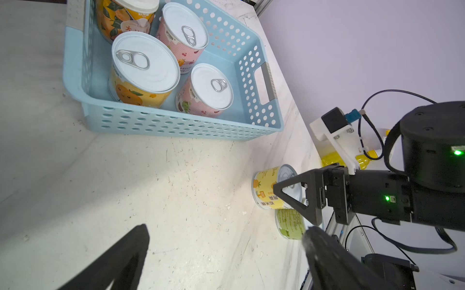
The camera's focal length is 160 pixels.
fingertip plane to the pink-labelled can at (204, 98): 7 inches
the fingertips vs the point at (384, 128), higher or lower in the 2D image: lower
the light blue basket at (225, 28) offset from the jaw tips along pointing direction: 13 inches
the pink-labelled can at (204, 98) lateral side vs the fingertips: left
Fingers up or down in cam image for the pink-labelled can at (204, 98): up
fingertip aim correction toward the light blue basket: 0 inches to the left / 5 inches up
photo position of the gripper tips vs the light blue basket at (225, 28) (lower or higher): lower
